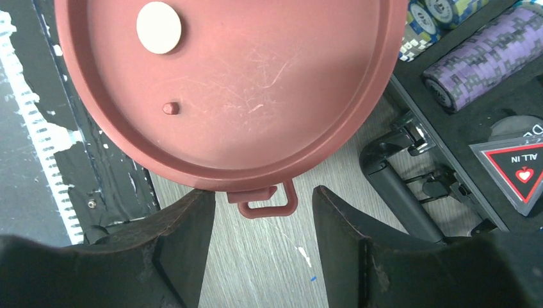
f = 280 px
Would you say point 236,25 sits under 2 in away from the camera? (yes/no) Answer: No
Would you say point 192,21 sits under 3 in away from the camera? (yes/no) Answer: No
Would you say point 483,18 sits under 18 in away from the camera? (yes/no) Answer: Yes
